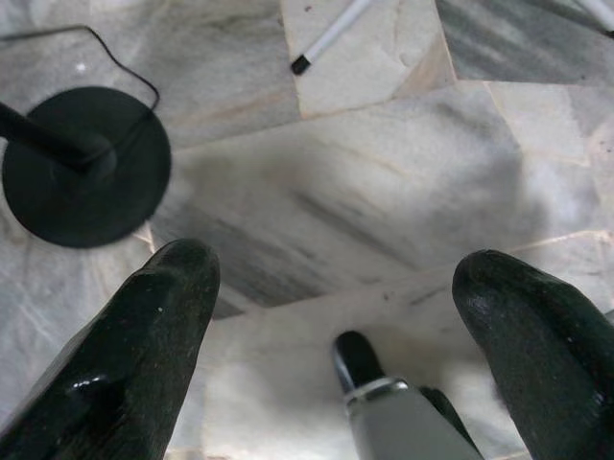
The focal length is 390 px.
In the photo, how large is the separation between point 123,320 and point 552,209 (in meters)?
0.764

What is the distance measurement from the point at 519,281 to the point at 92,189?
733 millimetres

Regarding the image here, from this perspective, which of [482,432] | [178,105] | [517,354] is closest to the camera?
[517,354]

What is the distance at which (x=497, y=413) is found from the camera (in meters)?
0.622

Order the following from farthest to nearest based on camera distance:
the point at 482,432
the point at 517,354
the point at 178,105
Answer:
1. the point at 178,105
2. the point at 482,432
3. the point at 517,354

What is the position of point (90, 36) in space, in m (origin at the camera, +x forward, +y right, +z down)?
(0.730, -0.420, -0.366)

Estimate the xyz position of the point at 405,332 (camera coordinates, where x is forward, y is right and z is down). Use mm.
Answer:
(648, 157, 172)

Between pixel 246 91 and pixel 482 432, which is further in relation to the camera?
pixel 246 91

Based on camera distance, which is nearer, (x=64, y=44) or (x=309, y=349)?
(x=309, y=349)

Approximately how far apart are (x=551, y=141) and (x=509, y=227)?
0.179 m

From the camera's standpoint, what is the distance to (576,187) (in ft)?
2.234

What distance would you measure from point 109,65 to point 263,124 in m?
0.315

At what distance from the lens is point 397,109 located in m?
0.705

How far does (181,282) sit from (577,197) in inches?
30.77

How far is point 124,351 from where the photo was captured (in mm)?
56

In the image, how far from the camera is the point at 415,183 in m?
0.685

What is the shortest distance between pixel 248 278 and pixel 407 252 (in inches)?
10.82

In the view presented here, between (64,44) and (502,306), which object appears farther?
(64,44)

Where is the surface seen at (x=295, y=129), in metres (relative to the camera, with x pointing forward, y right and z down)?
(0.701, -0.030, -0.180)

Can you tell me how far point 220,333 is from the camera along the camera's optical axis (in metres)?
0.650

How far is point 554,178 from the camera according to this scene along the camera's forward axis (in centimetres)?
68.3

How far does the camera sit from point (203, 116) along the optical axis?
708mm

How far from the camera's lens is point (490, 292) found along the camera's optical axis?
8.4 centimetres
